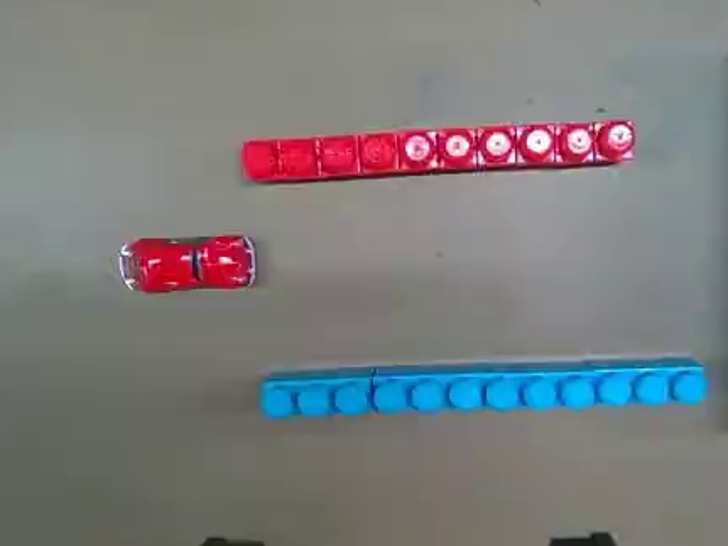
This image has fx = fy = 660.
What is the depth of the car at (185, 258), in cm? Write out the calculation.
True size ~ 4.1 cm
Edges: (185, 238), (187, 287)
Size in pixels = sqrt((187 - 185)**2 + (287 - 238)**2) = 49 px
Depth = focal length * true size / size in pixels = 660 * 4.1 / 49 = 55.2 cm
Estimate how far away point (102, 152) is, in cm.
55.6
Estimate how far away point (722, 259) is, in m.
0.573
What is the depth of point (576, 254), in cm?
57.2
